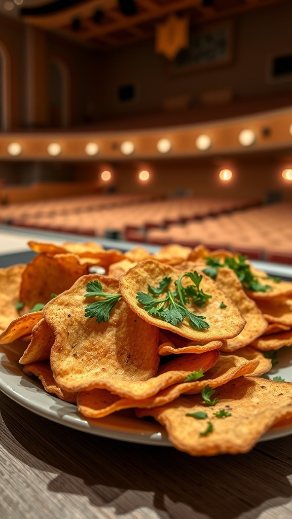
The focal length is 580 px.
To grasp the parsley leaf @ (x=101, y=304), the gripper must open about 1.8 centimetres.
Taking depth into account, the parsley sprig @ (x=175, y=301) and the golden brown chip @ (x=166, y=394) are 6.2 centimetres apart.
The physical length of the golden brown chip @ (x=166, y=394) comes to roughly 7.7 centimetres.
The width across the parsley sprig @ (x=175, y=301) works out to 3.3 centimetres.
The camera sees the parsley sprig @ (x=175, y=301) at a depth of 29.1 centimetres.
